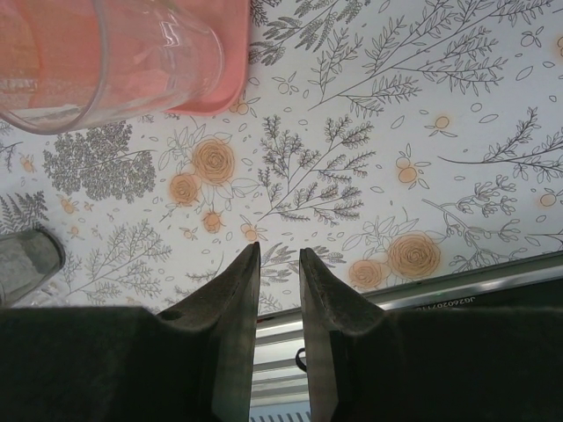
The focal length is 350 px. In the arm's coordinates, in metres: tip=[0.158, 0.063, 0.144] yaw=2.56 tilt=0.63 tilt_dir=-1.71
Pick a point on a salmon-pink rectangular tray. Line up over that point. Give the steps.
Salmon-pink rectangular tray: pixel (227, 17)
Spot straight below the gripper: (332, 183)
Error right in the image ~ -0.080 m
Error up in the image ~ 0.121 m
Image right, in the arm's axes = (cos(yaw), sin(yaw)) = (cos(2.56), sin(2.56)) = (-0.836, 0.549)
Image up, in the arm's axes = (-sin(yaw), cos(yaw)) = (-0.549, -0.836)
Move = error right * image right + error up * image up = -0.080 * (-0.836, 0.549) + 0.121 * (-0.549, -0.836) = (0.000, -0.145) m
Target = tip + move = (0.158, 0.063) + (0.000, -0.145) = (0.158, -0.082) m
Distance to move = sqrt(0.000**2 + (-0.145)**2) = 0.145 m
Already lined up (within 0.02 m)? 0.145 >= 0.02, so no
